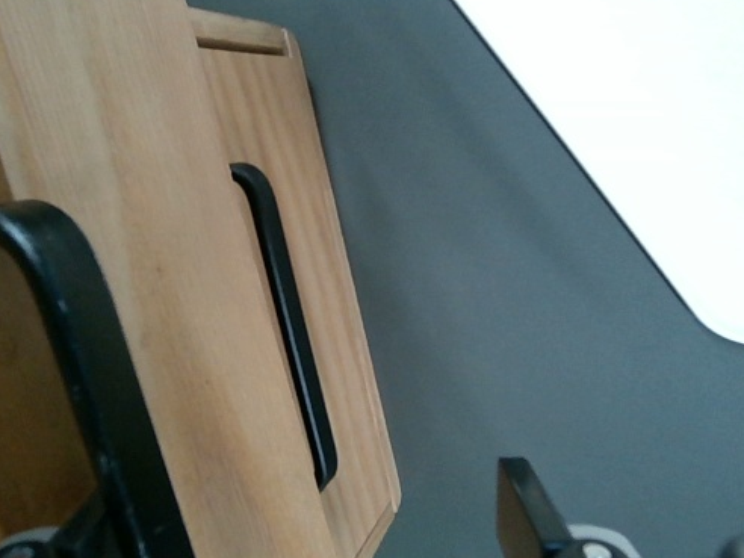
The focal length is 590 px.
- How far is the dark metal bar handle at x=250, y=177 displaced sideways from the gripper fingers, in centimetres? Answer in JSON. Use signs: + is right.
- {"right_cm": -3.9}
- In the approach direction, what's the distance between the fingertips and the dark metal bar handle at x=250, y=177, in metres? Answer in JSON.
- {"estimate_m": 0.118}
